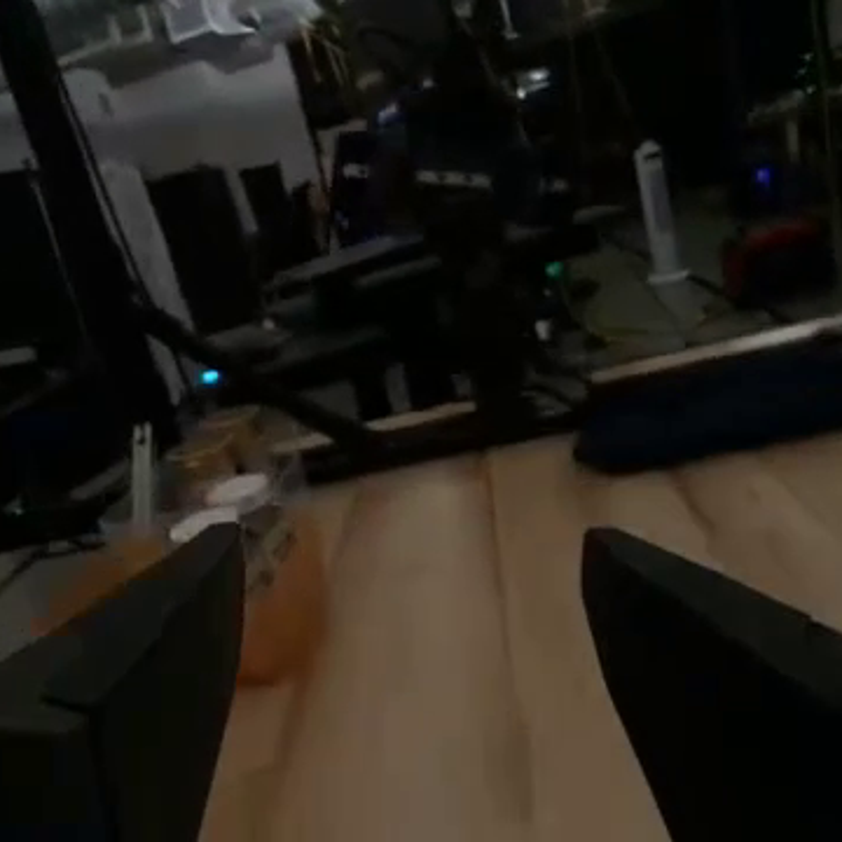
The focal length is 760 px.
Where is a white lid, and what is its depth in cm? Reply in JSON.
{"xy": [242, 492], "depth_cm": 51.1}
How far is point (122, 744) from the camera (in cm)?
6.4
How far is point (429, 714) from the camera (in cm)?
41.6
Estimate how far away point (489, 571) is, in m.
0.542
